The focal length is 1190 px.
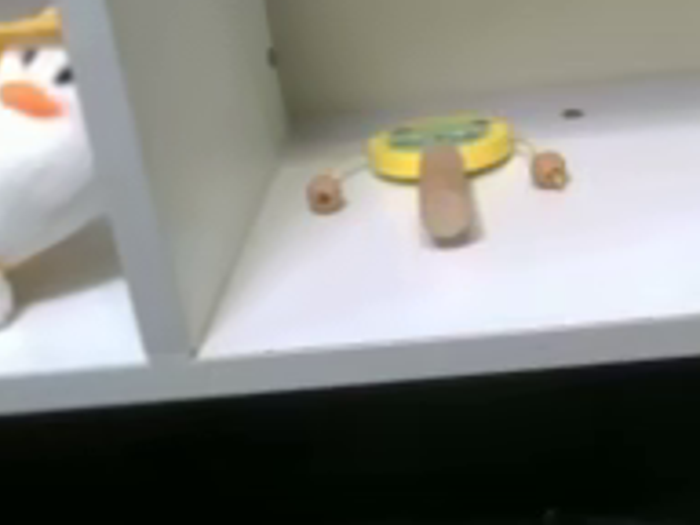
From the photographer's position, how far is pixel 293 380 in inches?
12.20

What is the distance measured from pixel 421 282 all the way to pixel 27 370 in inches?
4.22

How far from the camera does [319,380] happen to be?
1.013ft

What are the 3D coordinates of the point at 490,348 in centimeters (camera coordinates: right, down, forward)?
(3.7, 2.2, 30.3)

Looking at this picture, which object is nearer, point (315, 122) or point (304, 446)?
point (304, 446)

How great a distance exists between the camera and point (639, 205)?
366mm

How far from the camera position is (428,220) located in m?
0.36

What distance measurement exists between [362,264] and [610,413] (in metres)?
0.10

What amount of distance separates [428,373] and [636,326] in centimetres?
5.5

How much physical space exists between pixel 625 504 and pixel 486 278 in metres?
0.08

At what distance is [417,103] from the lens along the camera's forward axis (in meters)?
0.49

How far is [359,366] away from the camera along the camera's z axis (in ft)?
1.01

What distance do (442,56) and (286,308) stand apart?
0.19 meters

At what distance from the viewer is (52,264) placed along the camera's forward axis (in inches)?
14.55

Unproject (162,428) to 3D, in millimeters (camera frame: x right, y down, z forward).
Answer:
(-66, 59, 432)

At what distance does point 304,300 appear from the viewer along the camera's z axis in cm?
33.6

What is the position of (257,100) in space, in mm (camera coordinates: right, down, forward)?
(-31, -57, 428)

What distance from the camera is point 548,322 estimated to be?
30.5cm

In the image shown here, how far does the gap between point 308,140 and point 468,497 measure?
163 millimetres

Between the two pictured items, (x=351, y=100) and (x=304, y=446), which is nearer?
(x=304, y=446)
